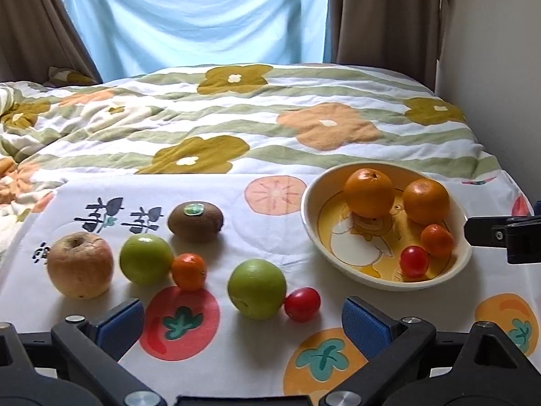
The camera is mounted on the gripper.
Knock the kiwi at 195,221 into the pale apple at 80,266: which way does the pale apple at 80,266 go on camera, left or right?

Left.

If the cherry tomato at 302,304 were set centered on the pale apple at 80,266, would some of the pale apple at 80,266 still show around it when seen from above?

Yes.

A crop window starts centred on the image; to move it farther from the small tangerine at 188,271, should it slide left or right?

Right.

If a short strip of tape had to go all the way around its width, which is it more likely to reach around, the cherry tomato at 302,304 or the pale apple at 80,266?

The cherry tomato.

